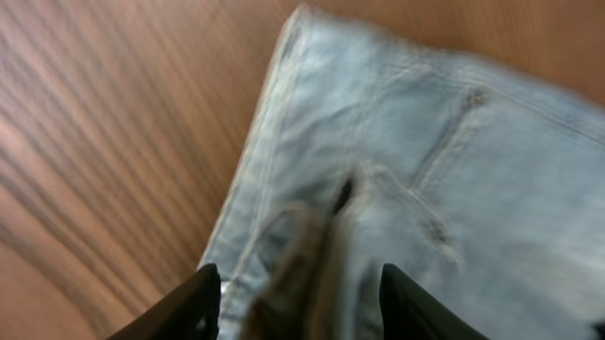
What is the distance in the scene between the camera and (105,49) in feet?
0.389

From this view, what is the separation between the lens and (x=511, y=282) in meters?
0.216

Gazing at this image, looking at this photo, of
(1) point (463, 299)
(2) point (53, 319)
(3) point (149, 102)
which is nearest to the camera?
(3) point (149, 102)

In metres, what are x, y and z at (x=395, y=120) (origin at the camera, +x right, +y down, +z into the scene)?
(0.047, -0.026, 0.156)

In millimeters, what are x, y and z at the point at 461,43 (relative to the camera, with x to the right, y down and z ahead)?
(80, -64, 152)

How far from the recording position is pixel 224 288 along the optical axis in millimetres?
161

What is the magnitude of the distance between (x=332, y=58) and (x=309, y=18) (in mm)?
19

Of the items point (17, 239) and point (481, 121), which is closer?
point (17, 239)

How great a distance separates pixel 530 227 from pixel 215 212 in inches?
8.06

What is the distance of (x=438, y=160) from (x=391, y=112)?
4.1cm

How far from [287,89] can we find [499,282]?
7.85 inches

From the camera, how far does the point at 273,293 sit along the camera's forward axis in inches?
6.57

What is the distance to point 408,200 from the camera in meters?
0.173

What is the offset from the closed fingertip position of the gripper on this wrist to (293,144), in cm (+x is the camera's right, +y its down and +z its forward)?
(-0.4, -4.7, 5.3)

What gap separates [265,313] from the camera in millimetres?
169

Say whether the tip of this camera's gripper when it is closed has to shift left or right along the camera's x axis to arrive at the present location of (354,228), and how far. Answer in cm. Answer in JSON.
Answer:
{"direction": "right", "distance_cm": 2.9}

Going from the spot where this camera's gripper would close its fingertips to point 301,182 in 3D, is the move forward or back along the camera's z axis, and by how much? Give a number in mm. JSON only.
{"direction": "forward", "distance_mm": 60}

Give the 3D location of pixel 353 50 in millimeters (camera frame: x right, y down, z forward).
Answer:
(23, -55, 141)

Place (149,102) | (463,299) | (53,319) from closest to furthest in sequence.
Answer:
(149,102), (53,319), (463,299)

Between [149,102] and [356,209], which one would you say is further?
[356,209]

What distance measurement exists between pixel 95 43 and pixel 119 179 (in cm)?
5.6

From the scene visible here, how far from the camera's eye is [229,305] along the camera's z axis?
0.537 ft

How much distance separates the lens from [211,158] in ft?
0.465

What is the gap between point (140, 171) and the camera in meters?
0.136

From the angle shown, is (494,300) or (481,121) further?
(494,300)

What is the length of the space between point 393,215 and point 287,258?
0.208ft

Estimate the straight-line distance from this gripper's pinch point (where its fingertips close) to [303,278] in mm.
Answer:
78
